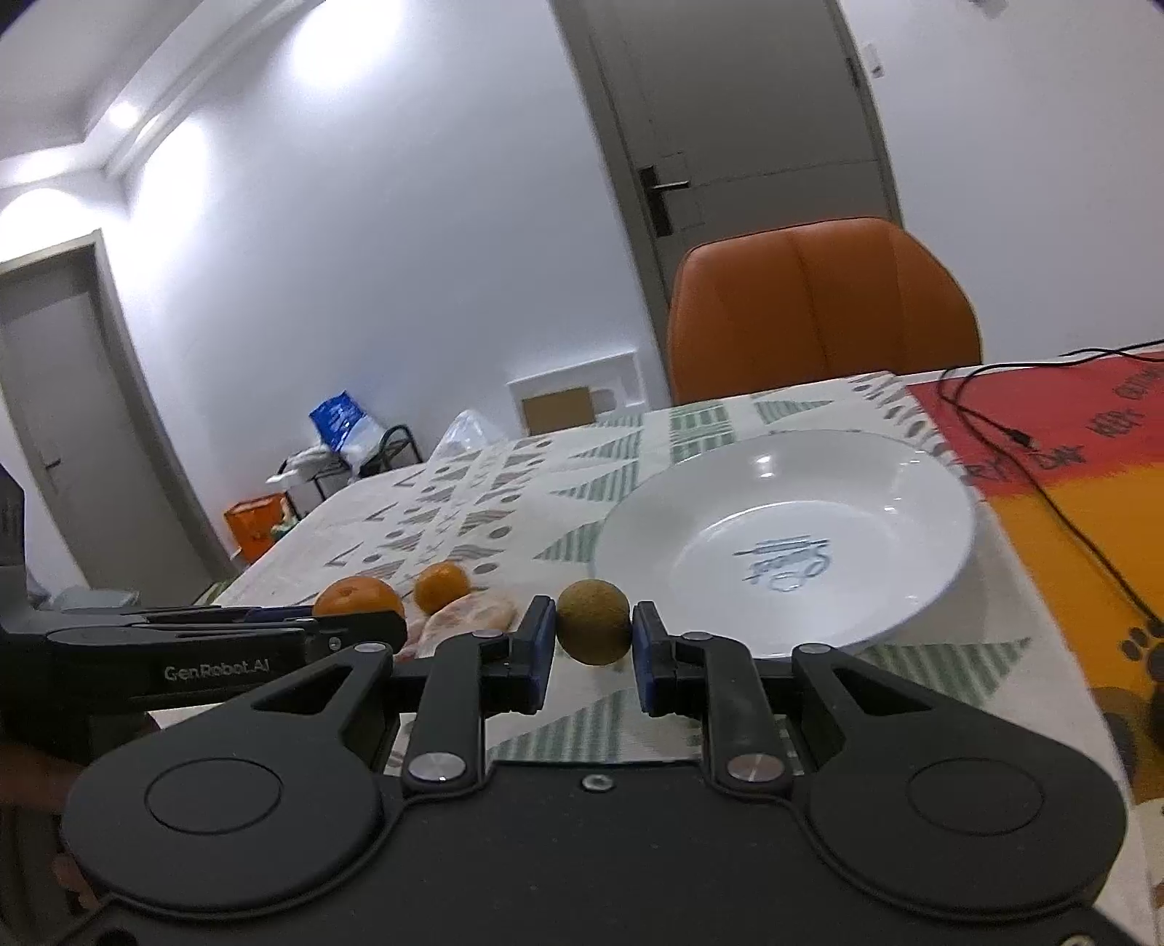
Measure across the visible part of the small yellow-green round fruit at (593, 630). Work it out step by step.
Actual size ≈ 2.2 cm
Edges: (593, 579), (593, 665)
Size in pixels = 665 - 579 = 86 px
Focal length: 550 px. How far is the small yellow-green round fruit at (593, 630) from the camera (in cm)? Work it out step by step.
Distance from the camera = focal length · actual size / size in pixels = 550 · 2.2 / 86 = 14.1 cm
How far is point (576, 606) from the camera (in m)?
0.135
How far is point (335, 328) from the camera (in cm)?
186.3
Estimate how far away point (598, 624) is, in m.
0.133
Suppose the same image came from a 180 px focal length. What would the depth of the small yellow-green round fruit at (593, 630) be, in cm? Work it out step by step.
Distance from the camera = focal length · actual size / size in pixels = 180 · 2.2 / 86 = 4.6 cm
